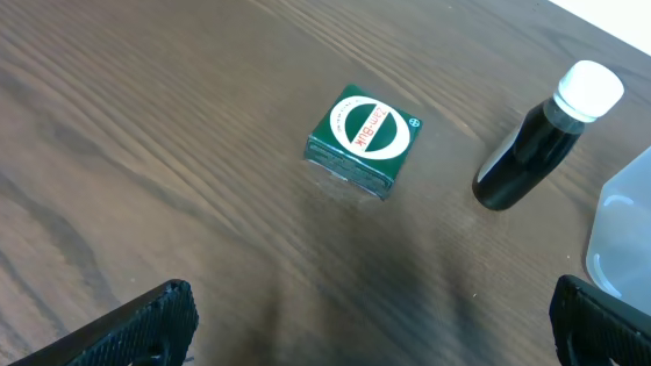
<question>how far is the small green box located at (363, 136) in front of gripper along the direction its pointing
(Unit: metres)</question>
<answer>0.163 m ahead.</answer>
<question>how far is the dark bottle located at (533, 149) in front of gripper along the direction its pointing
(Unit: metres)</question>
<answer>0.144 m ahead.</answer>
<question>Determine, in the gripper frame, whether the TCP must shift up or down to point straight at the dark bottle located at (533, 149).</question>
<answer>In the gripper's own frame, pointing straight at the dark bottle located at (533, 149) requires the gripper to move down.</answer>
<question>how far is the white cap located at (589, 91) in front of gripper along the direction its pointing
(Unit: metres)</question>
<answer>0.129 m ahead.</answer>
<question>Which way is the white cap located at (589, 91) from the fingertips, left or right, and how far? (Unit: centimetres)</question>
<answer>Best guess: 12.2 cm to the right.</answer>
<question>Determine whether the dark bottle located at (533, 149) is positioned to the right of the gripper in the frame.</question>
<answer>yes</answer>
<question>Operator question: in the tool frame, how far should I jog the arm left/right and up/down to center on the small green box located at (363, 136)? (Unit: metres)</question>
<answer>Go 0.001 m to the left and 0.021 m down.</answer>
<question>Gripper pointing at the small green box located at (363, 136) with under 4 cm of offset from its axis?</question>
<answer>yes</answer>
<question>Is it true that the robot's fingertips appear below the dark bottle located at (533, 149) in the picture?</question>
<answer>Yes.</answer>
